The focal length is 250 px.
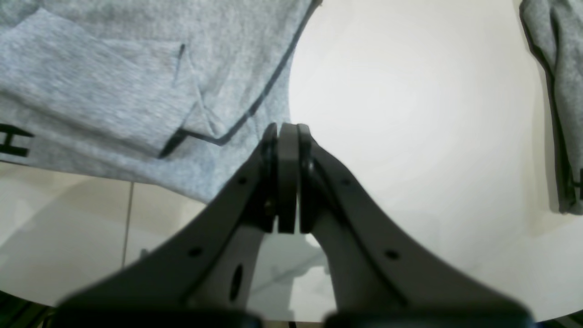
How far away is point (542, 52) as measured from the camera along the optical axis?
0.228 meters

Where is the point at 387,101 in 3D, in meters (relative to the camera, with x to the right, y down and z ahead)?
(0.082, -0.054, 0.215)

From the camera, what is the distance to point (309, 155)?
93mm

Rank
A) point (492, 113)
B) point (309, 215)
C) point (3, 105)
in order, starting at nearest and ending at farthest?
point (309, 215), point (3, 105), point (492, 113)

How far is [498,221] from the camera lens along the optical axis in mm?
258

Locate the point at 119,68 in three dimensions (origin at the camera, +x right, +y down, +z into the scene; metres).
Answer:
(-0.122, -0.068, 0.176)

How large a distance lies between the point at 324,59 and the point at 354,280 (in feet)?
0.578

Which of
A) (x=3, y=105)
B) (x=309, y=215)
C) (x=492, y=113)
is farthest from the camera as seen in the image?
(x=492, y=113)

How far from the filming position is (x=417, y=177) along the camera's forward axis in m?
0.232

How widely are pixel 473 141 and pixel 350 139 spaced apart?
12.3cm

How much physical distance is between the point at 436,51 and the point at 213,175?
0.216 m

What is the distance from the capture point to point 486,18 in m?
0.217

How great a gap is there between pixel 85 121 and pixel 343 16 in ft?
0.670

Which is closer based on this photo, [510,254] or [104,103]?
[104,103]

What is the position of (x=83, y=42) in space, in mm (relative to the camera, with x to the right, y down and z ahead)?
(-143, -84, 169)

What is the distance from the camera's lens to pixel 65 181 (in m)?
0.182

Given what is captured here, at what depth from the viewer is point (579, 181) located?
24.5 centimetres

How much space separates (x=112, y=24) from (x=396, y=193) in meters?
0.261

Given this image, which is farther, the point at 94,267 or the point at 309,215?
the point at 94,267

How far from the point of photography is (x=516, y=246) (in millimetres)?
268

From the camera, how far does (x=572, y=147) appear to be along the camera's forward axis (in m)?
0.239

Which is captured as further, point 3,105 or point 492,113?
point 492,113

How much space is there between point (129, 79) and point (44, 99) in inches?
2.08
